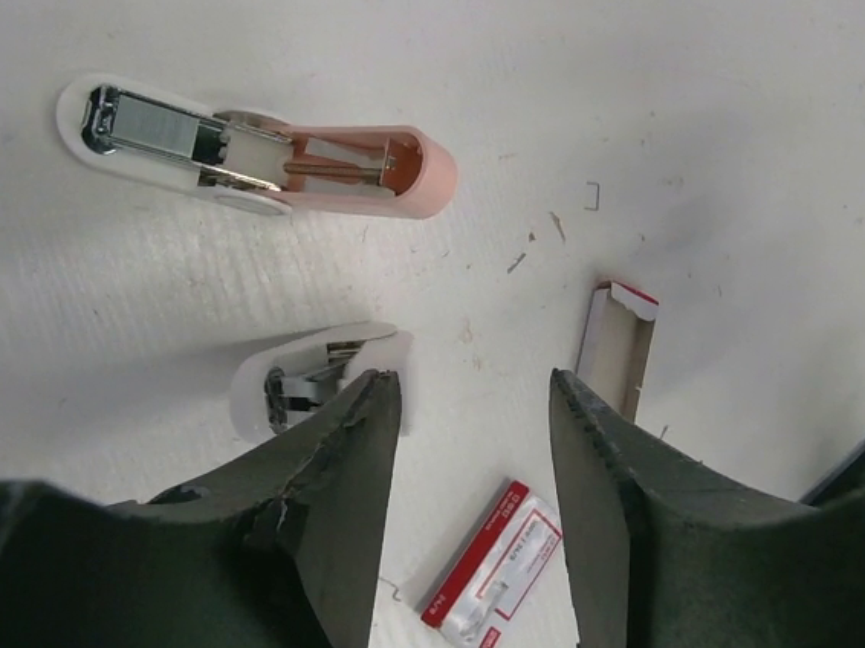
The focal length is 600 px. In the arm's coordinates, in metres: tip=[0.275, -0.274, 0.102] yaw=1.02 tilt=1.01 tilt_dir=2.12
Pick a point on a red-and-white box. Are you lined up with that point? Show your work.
Red-and-white box: at (479, 599)
Where the gripper would land if lowered straight down: (356, 356)
Gap right in the picture: about 0.053 m
Gap up in the picture: about -0.102 m
Picture right, in the arm's axes = (cos(yaw), sin(yaw)) = (cos(1.02), sin(1.02)) = (0.523, 0.852)
Picture up, in the arm's axes = (-sin(yaw), cos(yaw)) = (-0.852, 0.523)
Move = gap right * picture right + gap up * picture up = 0.053 * (0.523, 0.852) + (-0.102) * (-0.852, 0.523) = (0.115, -0.008) m
Target = tip + move = (0.275, -0.274) + (0.115, -0.008) = (0.390, -0.282) m
Distance to move = sqrt(0.115^2 + (-0.008)^2) = 0.115 m
Lined up (within 0.02 m)? 0.115 >= 0.02, so no
